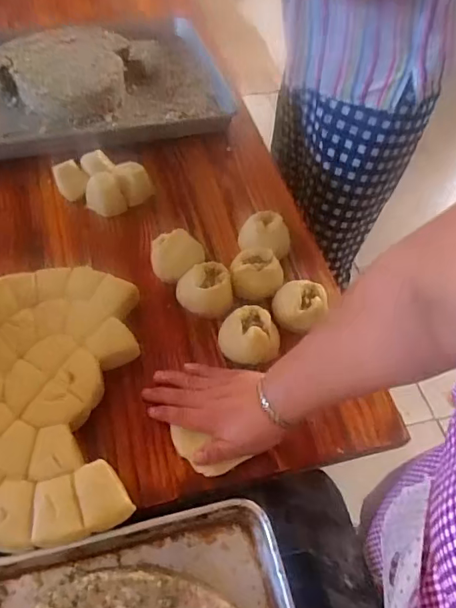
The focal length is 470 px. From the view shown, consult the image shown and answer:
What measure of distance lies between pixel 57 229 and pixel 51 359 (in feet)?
0.91

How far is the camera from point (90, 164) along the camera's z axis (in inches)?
29.84

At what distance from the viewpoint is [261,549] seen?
1.682ft

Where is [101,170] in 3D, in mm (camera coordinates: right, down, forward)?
(-205, -217, 768)

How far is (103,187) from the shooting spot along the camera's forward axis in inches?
29.08

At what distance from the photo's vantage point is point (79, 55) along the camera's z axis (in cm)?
93.7

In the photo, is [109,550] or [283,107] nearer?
[109,550]

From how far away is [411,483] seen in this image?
49.2 cm

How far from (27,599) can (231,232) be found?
543 millimetres

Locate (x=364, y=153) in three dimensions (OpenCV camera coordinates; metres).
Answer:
(0.257, -0.283, 0.890)

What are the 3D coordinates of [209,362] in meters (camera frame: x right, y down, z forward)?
(-0.024, 0.078, 0.630)

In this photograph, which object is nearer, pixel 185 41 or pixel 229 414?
pixel 229 414

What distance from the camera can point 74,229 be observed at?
0.75 meters

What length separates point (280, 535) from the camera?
547 mm

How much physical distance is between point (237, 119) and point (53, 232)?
1.289ft

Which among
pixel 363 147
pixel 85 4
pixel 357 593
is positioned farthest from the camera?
pixel 85 4

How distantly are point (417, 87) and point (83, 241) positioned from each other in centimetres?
62.9

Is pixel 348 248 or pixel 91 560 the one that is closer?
pixel 91 560

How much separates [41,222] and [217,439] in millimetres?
465

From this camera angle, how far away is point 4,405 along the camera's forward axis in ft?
1.72

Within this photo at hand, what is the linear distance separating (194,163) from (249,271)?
1.001ft

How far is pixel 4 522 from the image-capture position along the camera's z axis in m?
0.45

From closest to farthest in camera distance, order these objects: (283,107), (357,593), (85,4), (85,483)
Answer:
(85,483) → (357,593) → (283,107) → (85,4)
